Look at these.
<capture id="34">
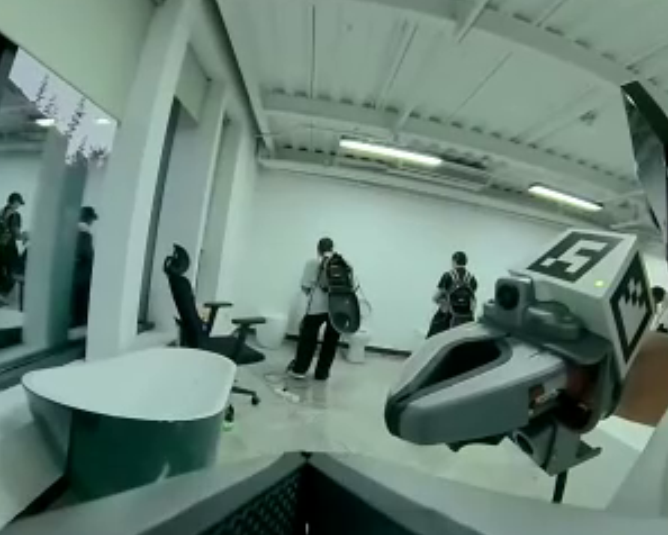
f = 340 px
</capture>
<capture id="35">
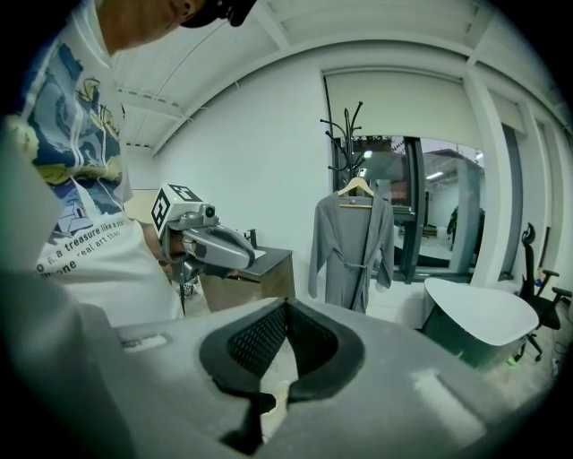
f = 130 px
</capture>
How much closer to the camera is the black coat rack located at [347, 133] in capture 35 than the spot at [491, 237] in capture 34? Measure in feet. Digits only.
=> 12.1
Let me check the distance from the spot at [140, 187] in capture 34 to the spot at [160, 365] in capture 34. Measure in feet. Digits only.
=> 3.1
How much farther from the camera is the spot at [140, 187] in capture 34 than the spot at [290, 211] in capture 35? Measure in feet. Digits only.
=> 1.6
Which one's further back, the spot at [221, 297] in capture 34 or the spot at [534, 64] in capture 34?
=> spot at [221, 297] in capture 34
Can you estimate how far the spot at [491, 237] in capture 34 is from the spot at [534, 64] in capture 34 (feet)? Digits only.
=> 8.2
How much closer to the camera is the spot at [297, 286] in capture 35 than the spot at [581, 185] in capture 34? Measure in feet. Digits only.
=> 8.1
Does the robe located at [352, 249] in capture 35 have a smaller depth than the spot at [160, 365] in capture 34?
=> yes
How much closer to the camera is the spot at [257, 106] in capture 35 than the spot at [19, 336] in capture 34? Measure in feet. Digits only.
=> 0.6
